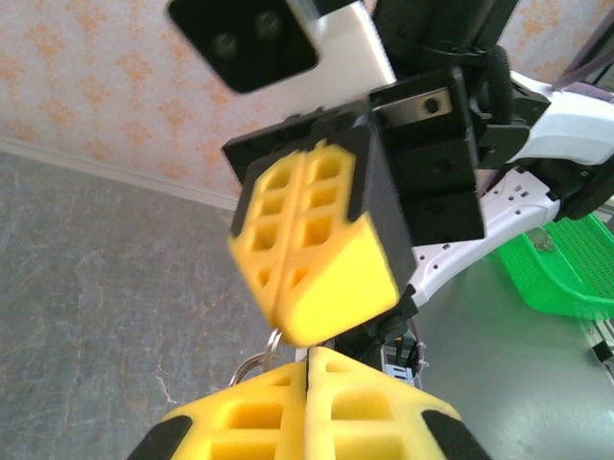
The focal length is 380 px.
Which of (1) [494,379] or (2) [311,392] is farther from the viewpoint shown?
(1) [494,379]

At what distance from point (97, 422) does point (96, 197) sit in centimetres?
35.2

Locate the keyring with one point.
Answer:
(261, 361)

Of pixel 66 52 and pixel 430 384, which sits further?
pixel 66 52

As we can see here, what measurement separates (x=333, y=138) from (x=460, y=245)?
345mm

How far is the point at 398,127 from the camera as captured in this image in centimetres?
15.0

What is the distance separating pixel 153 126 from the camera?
0.689 m

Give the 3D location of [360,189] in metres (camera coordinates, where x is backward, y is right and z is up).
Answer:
(-0.111, 0.017, 0.012)

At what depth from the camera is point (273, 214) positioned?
132 millimetres

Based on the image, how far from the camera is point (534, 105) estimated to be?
24.2 cm

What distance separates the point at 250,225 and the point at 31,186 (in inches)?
24.18

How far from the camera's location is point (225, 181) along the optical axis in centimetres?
76.0

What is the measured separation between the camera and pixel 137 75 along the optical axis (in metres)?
0.628

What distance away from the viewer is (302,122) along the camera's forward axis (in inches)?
6.02

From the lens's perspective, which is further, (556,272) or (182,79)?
(556,272)

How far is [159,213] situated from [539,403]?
657 mm

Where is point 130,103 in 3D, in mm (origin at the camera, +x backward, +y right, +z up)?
(-663, -303, 225)

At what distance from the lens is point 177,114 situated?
670 mm
